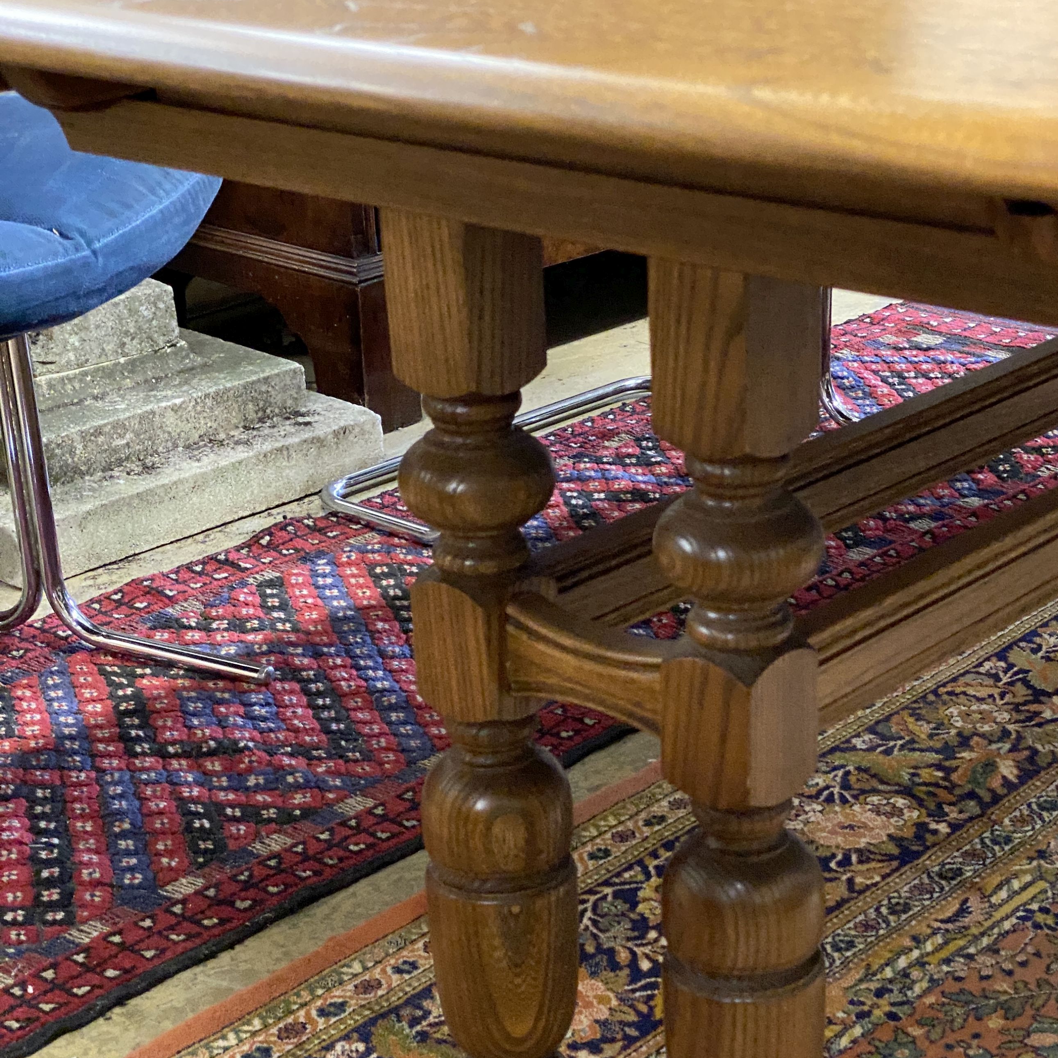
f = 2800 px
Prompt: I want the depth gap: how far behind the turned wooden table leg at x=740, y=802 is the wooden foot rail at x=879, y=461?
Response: 0.37 meters

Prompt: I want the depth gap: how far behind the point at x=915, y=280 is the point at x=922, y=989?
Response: 0.64 meters

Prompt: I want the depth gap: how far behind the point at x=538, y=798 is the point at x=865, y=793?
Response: 0.61 meters

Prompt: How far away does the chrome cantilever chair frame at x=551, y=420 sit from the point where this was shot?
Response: 3.13 meters

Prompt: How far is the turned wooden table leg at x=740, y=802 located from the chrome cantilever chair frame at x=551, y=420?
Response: 1.60 meters

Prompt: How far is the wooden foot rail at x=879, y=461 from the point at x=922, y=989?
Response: 0.40 meters

